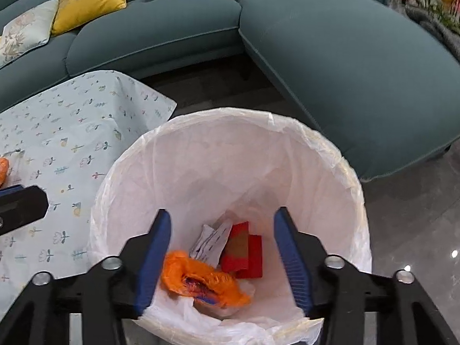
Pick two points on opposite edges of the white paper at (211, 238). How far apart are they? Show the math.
Physical size ≈ 4.6 cm
Edges: (200, 233), (225, 244)
Size in pixels = √((225 − 200)² + (244 − 233)²) = 27 px
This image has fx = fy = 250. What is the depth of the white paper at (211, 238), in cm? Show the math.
Depth = focal length × physical size ÷ size in pixels = 250 × 4.6 ÷ 27 = 42.6 cm
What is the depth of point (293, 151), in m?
0.278
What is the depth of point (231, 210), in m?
0.404
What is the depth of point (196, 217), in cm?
39.1
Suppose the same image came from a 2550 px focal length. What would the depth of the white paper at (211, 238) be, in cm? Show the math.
Depth = focal length × physical size ÷ size in pixels = 2550 × 4.6 ÷ 27 = 434.4 cm
